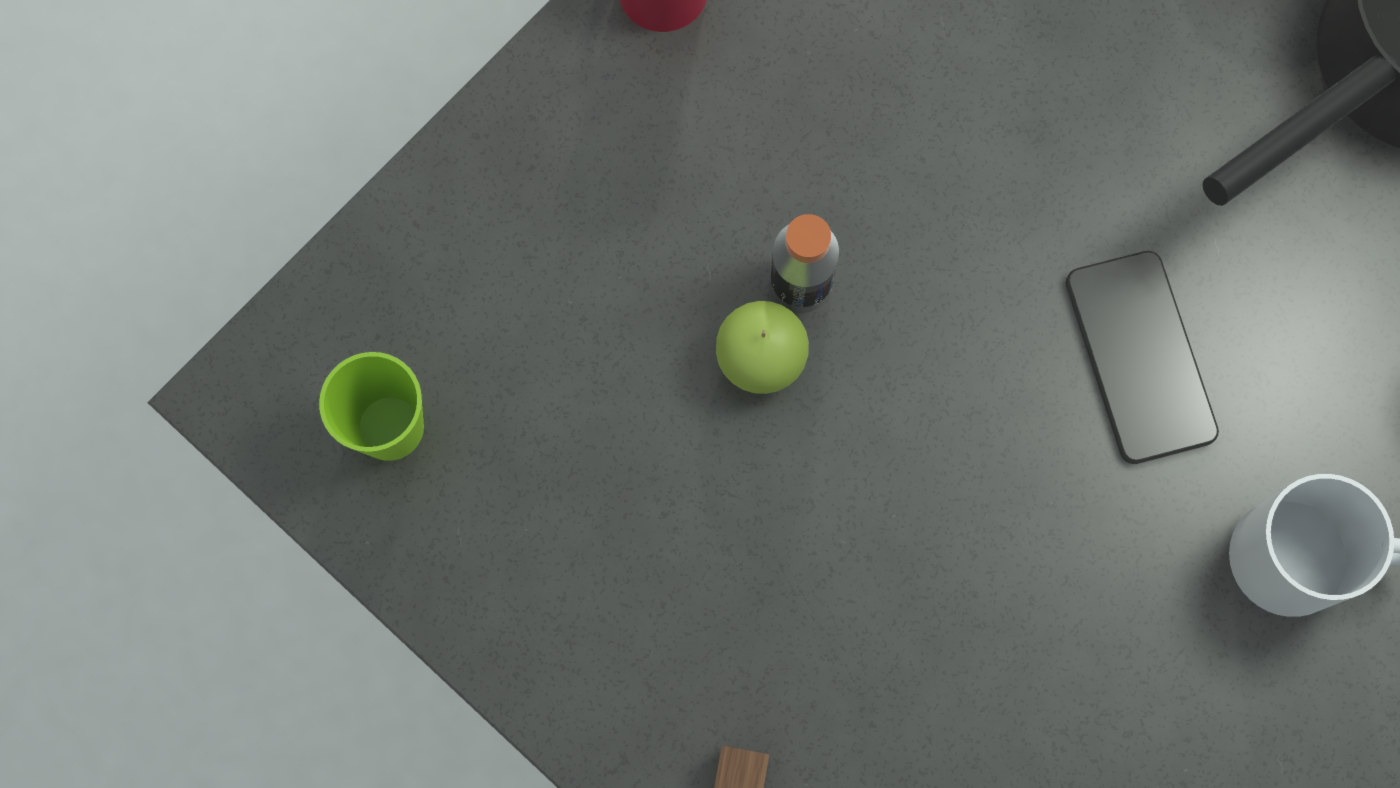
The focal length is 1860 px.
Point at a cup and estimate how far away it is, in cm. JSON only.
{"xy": [373, 406], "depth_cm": 131.8}
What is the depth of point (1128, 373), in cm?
131.7
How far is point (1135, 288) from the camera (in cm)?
133.2
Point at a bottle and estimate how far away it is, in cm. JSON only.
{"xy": [804, 264], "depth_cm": 125.1}
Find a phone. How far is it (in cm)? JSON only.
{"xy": [1141, 357], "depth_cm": 132.0}
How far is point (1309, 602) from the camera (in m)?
1.219
